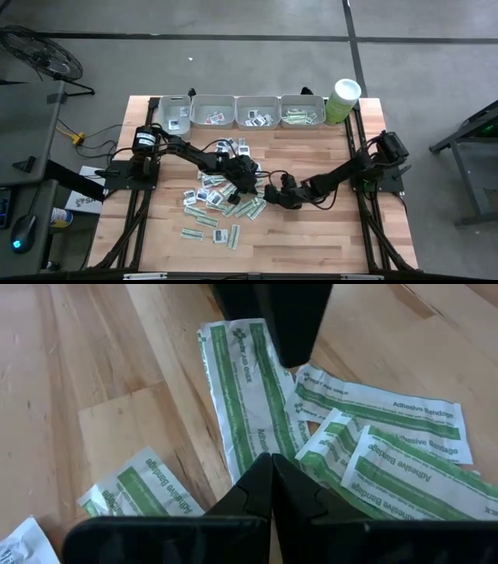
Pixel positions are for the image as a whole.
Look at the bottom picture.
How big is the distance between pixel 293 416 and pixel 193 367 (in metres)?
0.054

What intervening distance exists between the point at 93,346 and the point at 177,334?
0.138 feet

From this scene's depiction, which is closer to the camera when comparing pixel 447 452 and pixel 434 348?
pixel 447 452

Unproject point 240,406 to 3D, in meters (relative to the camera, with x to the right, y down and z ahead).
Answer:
(-0.005, -0.009, 0.115)

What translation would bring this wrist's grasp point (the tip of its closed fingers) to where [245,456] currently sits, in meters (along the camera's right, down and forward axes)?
(-0.012, -0.006, -0.005)

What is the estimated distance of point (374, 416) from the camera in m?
0.116

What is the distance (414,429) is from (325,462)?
0.048 metres

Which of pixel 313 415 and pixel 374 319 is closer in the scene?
pixel 313 415

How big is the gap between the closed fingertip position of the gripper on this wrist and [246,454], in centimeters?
1.5

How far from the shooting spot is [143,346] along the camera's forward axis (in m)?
0.129

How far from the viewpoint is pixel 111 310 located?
0.139 m

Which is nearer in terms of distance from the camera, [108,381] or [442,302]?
[108,381]

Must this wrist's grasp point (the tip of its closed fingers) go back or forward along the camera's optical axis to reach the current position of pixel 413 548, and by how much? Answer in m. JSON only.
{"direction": "back", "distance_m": 0.074}

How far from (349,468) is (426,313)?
115mm

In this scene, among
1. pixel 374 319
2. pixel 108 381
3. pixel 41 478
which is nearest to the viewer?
pixel 41 478

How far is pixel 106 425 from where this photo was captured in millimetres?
108

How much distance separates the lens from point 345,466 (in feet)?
0.344

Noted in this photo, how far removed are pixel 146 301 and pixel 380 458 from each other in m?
0.148

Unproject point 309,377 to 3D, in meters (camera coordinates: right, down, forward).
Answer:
(0.029, -0.024, 0.123)

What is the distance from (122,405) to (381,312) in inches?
5.95

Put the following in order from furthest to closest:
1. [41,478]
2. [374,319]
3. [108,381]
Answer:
[374,319]
[108,381]
[41,478]

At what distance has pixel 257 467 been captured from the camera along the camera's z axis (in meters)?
0.090

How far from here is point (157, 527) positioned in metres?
0.034

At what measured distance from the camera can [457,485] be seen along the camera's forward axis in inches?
4.01

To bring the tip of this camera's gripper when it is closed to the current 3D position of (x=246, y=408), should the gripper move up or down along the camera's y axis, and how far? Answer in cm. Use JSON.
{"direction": "up", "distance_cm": 2.7}

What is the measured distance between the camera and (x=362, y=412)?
11.7 cm

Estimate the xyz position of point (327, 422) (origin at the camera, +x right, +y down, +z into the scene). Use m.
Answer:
(0.035, -0.002, 0.114)
